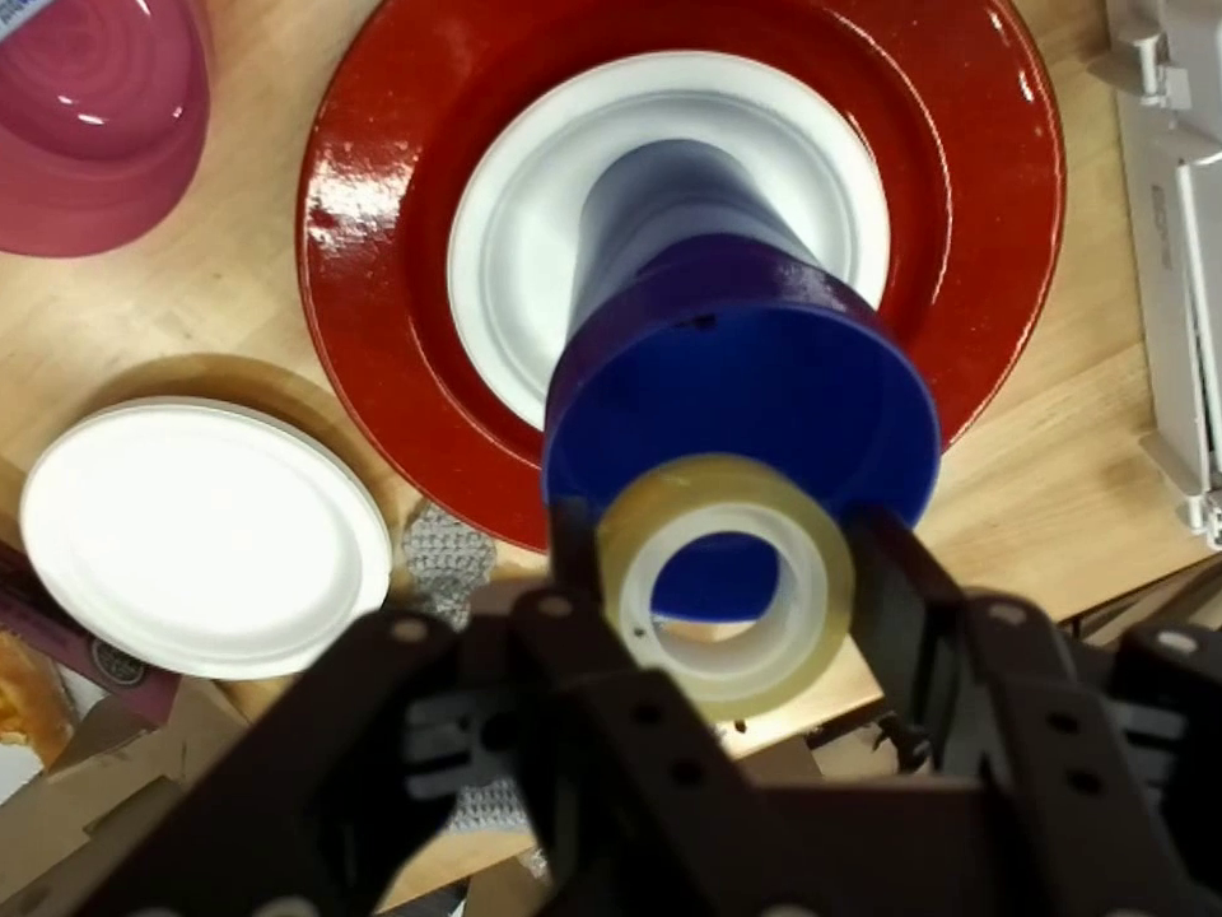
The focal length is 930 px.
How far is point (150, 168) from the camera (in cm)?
30.6
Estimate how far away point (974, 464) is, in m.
0.395
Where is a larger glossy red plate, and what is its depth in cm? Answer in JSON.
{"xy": [922, 65], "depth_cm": 28.5}
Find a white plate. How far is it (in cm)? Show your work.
Pixel: (204, 530)
Opposite edges: (29, 479), (384, 597)
Apparent span = √((384 - 29)² + (597 - 479)²) = 374 px
True span ≈ 15.2 cm
Depth = focal length × true span / apparent span = 930 × 15.2 / 374 = 37.8 cm
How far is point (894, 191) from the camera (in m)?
0.314
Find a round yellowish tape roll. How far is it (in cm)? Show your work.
Pixel: (707, 494)
Opposite edges: (620, 496), (829, 663)
Apparent span = √((829 - 620)² + (663 - 496)²) = 268 px
True span ≈ 4.8 cm
Depth = focal length × true span / apparent span = 930 × 4.8 / 268 = 16.7 cm
